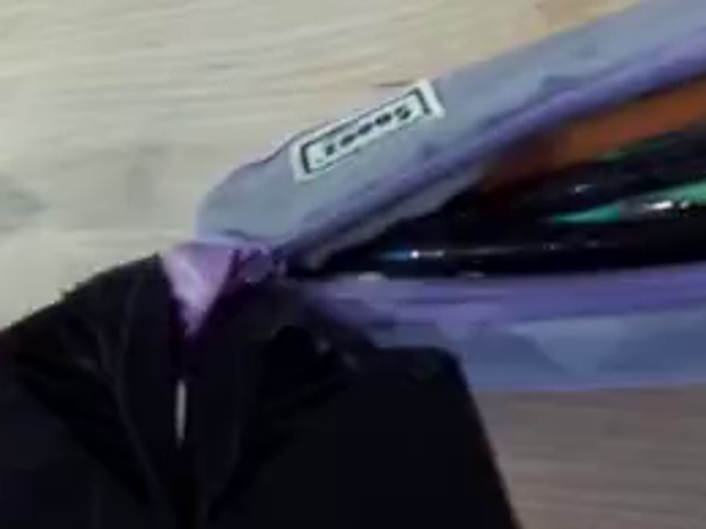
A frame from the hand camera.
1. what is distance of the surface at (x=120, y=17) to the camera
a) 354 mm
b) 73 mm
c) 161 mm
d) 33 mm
a
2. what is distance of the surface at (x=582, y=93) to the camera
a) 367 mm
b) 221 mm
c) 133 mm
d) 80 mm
b
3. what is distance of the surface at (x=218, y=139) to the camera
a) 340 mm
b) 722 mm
a
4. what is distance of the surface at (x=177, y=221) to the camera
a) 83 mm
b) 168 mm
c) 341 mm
c
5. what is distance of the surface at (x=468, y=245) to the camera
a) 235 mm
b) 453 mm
a
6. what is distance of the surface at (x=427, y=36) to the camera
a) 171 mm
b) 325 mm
b
